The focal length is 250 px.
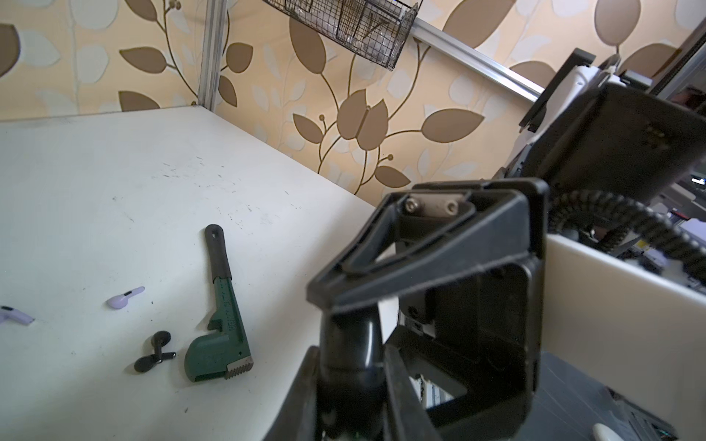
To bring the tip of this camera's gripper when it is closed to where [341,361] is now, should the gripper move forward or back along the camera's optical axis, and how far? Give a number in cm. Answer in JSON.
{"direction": "back", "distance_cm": 2.5}

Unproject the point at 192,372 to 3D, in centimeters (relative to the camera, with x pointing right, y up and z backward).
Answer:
(-15.6, -13.9, -24.0)

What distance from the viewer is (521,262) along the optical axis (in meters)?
0.10

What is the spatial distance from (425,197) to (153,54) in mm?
773

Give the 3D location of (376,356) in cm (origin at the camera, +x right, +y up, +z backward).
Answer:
(0.7, -3.8, -7.3)

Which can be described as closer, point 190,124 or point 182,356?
point 182,356

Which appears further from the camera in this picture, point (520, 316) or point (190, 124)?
point (190, 124)

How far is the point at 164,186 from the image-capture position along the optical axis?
0.43 metres

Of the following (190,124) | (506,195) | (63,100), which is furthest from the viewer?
(190,124)

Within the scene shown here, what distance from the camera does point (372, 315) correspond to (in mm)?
79

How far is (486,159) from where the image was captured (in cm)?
66.0

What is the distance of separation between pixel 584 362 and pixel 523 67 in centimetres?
67.0

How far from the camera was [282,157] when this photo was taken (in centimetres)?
70.5

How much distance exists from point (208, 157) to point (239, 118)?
0.983 feet

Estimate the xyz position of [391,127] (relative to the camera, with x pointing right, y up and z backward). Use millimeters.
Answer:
(108, 243, -688)

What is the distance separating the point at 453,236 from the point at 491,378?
0.07 meters

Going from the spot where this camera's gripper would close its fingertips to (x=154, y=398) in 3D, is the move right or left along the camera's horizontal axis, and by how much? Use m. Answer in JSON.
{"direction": "left", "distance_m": 0.183}

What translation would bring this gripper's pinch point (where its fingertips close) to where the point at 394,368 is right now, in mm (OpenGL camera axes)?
(14, 8, 18)

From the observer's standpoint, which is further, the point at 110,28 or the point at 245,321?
the point at 110,28

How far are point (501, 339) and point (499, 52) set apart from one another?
2.195 feet

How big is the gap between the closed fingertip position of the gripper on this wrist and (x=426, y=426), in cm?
4.2

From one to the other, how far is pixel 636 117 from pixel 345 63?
2.146ft

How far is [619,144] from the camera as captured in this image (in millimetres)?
124

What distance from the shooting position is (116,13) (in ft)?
1.59

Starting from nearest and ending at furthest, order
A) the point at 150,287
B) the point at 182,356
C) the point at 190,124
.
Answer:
the point at 182,356, the point at 150,287, the point at 190,124

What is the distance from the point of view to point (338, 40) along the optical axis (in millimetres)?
542

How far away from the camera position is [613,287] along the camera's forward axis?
86mm
